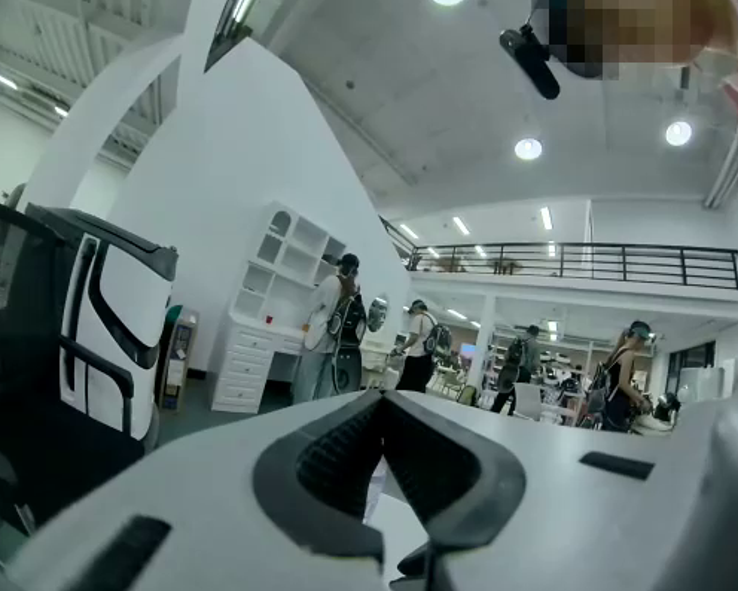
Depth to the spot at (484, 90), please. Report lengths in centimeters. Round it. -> 327
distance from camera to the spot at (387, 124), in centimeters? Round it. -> 500
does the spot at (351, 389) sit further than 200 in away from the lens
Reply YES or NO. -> NO.
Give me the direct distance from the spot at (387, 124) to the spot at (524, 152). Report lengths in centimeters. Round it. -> 355
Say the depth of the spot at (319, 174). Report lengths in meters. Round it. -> 2.41
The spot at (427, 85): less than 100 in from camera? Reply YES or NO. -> NO.
